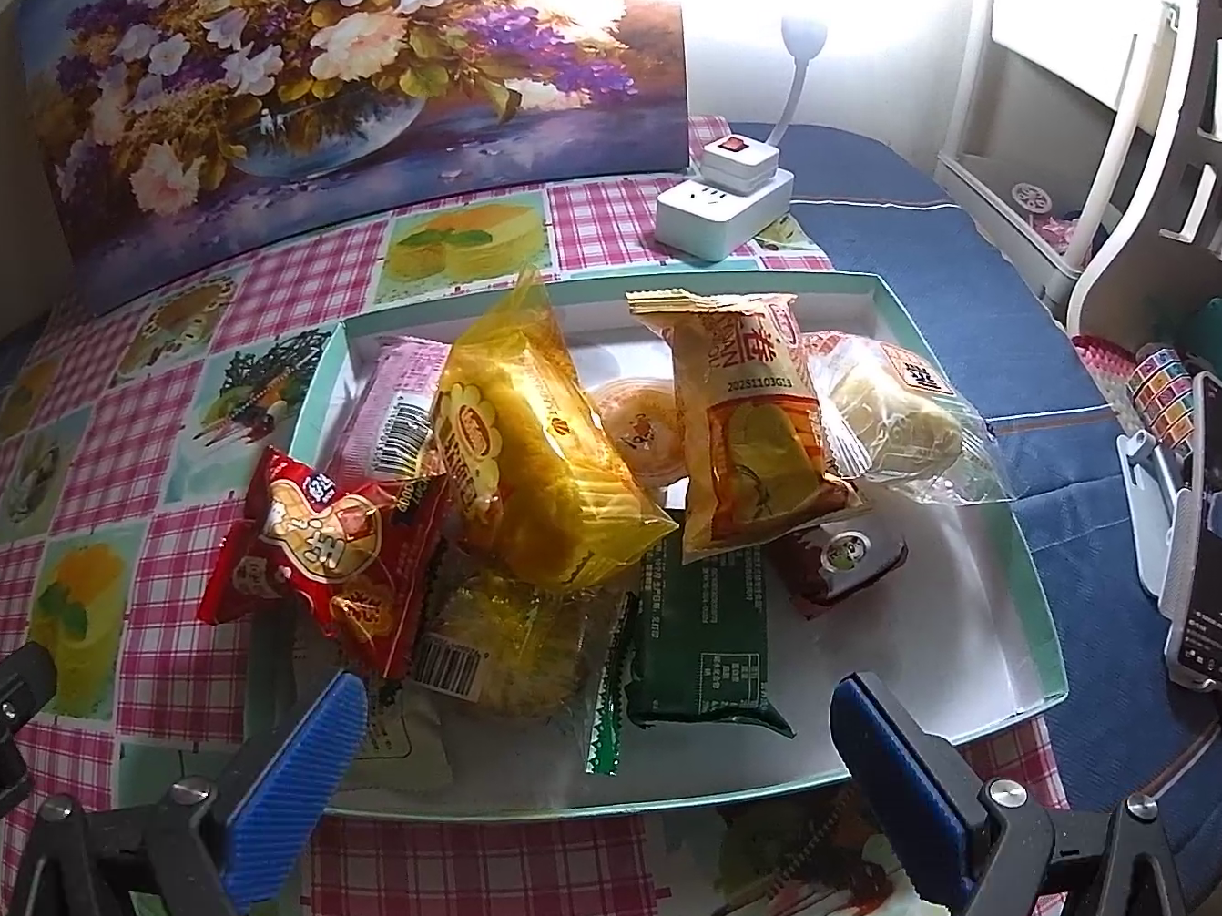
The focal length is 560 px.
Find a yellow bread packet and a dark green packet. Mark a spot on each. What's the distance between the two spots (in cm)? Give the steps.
Yellow bread packet: pixel (550, 501), depth ≈ 14.7 cm
Dark green packet: pixel (697, 665), depth ≈ 16.6 cm
Difference in the image plane ≈ 6.6 cm
Depth difference = 16.6 - 14.7 = 1.9 cm
Straight-line distance = sqrt(difference in the image plane^2 + depth difference^2) = sqrt(6.6^2 + 1.9^2) = 6.9 cm
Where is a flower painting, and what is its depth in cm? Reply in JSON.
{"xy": [292, 81], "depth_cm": 29.0}
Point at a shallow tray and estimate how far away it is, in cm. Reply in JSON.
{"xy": [960, 636], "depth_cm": 18.6}
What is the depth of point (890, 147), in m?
0.458
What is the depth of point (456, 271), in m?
0.324
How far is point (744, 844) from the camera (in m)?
0.158
